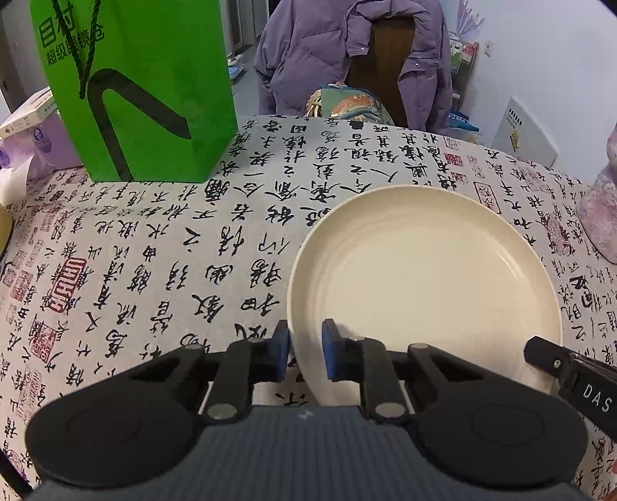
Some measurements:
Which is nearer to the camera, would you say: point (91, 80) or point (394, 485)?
point (394, 485)
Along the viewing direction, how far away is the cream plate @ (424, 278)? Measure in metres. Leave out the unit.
0.193
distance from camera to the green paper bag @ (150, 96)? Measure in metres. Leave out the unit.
0.191
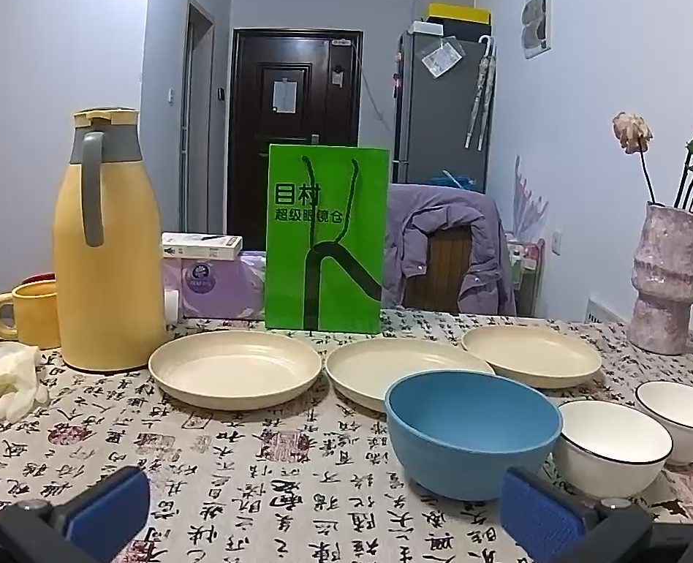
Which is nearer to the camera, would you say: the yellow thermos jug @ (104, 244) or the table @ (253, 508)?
table
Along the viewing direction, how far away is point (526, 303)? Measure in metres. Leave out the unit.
2.441
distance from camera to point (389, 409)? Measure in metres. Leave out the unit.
0.423
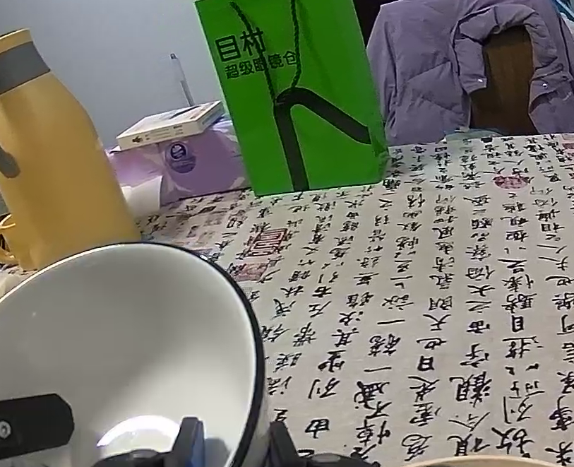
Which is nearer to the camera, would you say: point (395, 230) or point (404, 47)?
point (395, 230)
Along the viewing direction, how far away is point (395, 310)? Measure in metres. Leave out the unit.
0.416
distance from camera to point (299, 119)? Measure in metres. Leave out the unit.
0.653
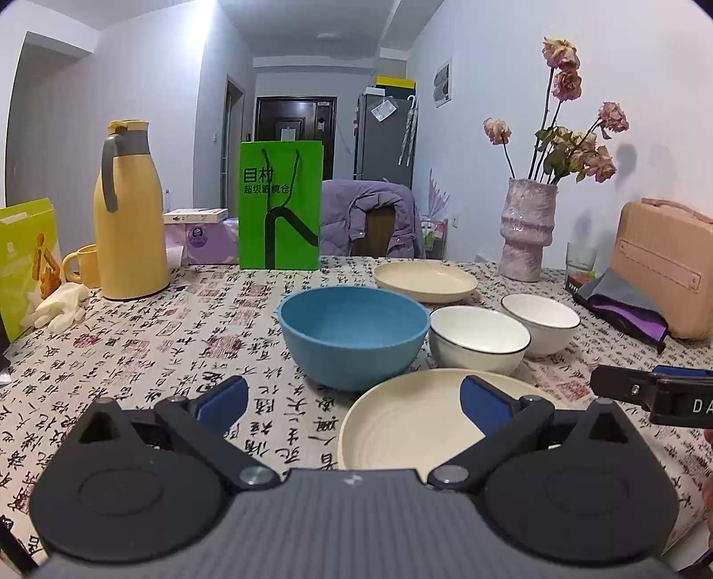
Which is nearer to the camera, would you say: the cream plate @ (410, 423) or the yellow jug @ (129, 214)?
cream plate
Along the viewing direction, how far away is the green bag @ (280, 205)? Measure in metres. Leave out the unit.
0.671
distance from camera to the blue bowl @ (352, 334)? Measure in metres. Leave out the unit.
0.398
